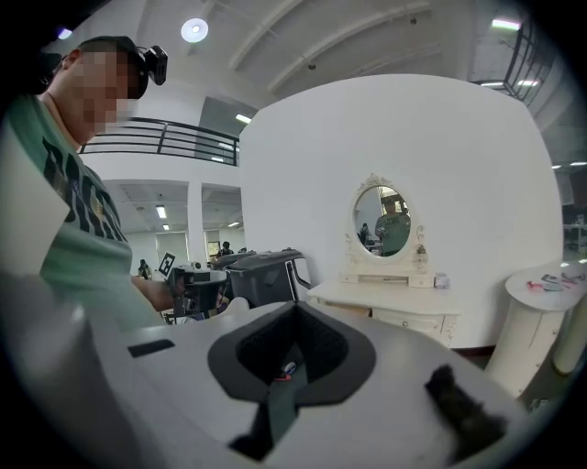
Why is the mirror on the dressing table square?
It isn't square; it's oval.
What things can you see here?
I can see a person in a green shirt, a white vanity with a mirror, a dark bin, a white counter with small items on it, a railing, ceiling lights and a black gripper.
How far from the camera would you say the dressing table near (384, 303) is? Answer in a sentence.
The camera is separated from the dressing table near (384, 303) by 0.68 meters.
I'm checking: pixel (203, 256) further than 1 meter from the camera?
Yes.
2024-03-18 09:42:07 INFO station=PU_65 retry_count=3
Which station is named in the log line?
PU_65
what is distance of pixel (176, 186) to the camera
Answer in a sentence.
From where the picture was taken, pixel (176, 186) is about 2.20 meters away.
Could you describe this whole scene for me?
A person in a green T-shirt with a device strapped to their head stands at the left of a large indoor space with a railed upper level. A white vanity with a mirror stands against a curved white wall, with a dark bin to its left. Black gripper parts fill the foreground, and the view is rounded as if through a fisheye lens.
